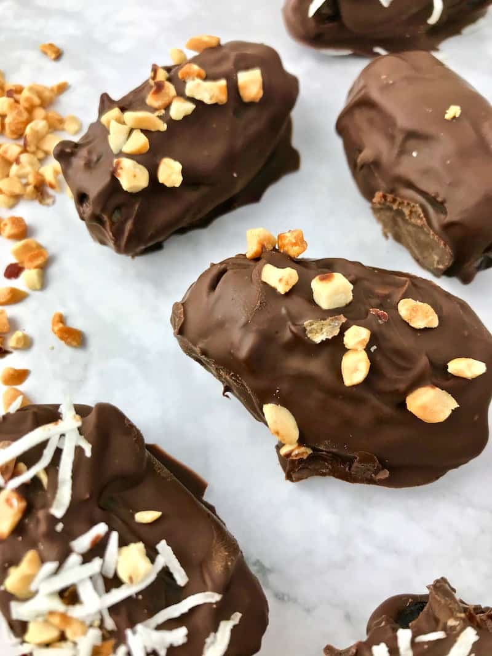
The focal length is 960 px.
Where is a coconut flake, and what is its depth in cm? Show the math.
Location: (182, 608)
Edge pixels: (143, 624), (218, 593)
Apparent size = sqrt((218 - 143)**2 + (624 - 593)**2) = 81 px
True size ~ 1.3 cm
Distance = focal length * true size / apparent size = 960 * 1.3 / 81 = 15.4 cm
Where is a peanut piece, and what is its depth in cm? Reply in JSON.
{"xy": [431, 404], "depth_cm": 16.0}
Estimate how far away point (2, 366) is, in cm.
19.2
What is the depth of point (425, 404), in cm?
16.0
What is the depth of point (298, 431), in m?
0.17
